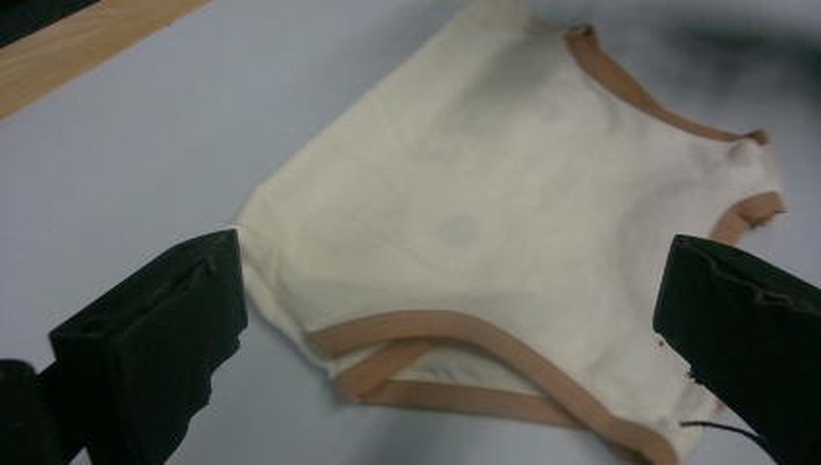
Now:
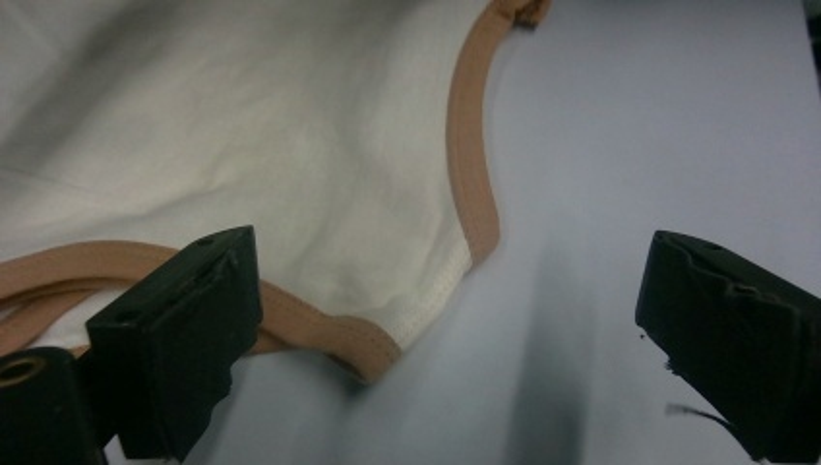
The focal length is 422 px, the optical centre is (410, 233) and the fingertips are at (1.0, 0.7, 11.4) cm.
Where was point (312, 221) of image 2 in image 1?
[601, 341]
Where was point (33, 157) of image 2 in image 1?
[395, 230]
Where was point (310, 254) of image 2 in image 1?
[604, 366]
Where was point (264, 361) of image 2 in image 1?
[556, 433]
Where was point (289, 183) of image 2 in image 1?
[582, 305]
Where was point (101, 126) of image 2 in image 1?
[440, 217]
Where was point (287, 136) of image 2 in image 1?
[579, 267]
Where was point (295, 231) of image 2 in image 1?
[587, 344]
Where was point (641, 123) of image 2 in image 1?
out of view
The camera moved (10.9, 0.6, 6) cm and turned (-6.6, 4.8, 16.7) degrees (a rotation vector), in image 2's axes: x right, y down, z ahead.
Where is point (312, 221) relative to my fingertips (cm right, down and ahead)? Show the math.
In image 1: (601, 341)
Lens distortion: small
With the camera's turn undone = (601, 341) rotated by (6.6, -4.8, -16.7) degrees = (573, 237)
Disparity in x = 573 − 312 = 261 px
Pixels from centre = 573 − 410 = 163 px
Depth = (focal length × move right − pixels from centre × move ahead) / disparity = (422 × 10.9 − 163 × 6) / 261 = (4599.8 − 978) / 261 = 3621.8 / 261 = 13.9 cm
Right of the camera = (x − centre x) × depth / focal length = (312 − 410) × 13.9 / 422 = -3.2 cm
Down from the camera = (y − centre y) × depth / focal length = (221 − 233) × 13.9 / 422 = -0.4 cm
From the fingertips = (right, down, depth) − fingertips = (-3.2, -0.4, 13.9) − (1.0, 0.7, 11.4) = (-4.2, -1.1, 2.5) cm
Is that point where the fingertips would close? no
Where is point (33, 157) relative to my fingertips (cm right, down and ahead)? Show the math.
In image 1: (395, 230)
Lens distortion: small
With the camera's turn undone = (395, 230) rotated by (6.6, -4.8, -16.7) degrees = (352, 191)
Disparity in x = 352 − 33 = 319 px
Pixels from centre = 352 − 410 = -58 px
Depth = (focal length × move right − pixels from centre × move ahead) / disparity = (422 × 10.9 − (-58) × 6) / 319 = (4599.8 − (-348)) / 319 = 4947.8 / 319 = 15.5 cm
Right of the camera ≈ -14.0 cm
Down from the camera ≈ -2.8 cm
From the fingertips = (right, down, depth) − fingertips = (-14.0, -2.8, 15.5) − (1.0, 0.7, 11.4) = (-15.0, -3.5, 4.1) cm
Is that point where the fingertips would close? no
